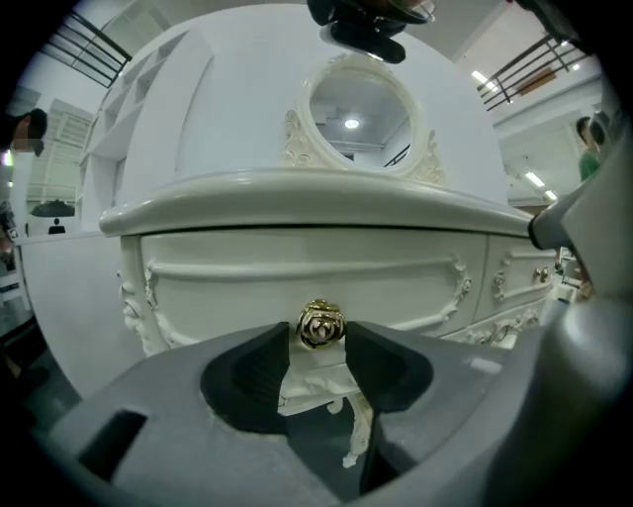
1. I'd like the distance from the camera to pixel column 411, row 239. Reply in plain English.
Roughly 106 millimeters.
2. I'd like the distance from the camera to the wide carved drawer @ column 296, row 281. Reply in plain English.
Roughly 104 millimeters.
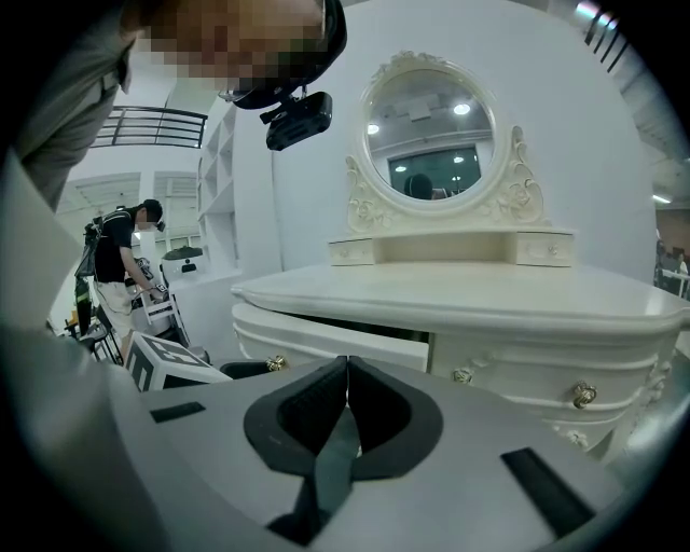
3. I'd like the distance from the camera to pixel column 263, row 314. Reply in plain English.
Roughly 276 millimeters.
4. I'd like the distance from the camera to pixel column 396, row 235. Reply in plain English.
Roughly 447 millimeters.
